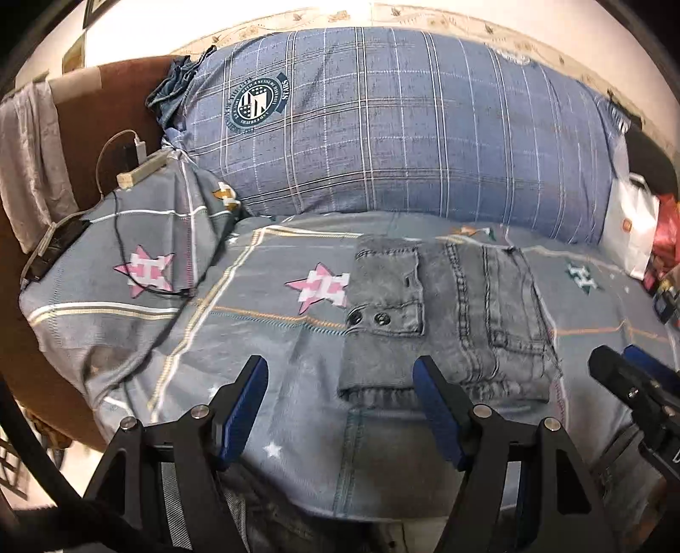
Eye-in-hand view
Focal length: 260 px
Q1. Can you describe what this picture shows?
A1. Black and blue gripper fingers reach toward a folded denim garment on a patterned cover, with a big plaid cushion behind it.

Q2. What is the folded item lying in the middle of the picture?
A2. Folded denim clothing

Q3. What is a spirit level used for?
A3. It is used to check whether a surface is perfectly horizontal or vertical.

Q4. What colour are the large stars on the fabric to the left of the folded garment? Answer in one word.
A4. Pink

Q5. Is the grey denim pants at (446,314) farther from the camera than the large blue plaid pillow at (404,127), or is it the other way around?
A5. large blue plaid pillow

Q6. Next, the distance between point (414,429) and the large blue plaid pillow at (404,127). In metres, please.
A6. 0.523

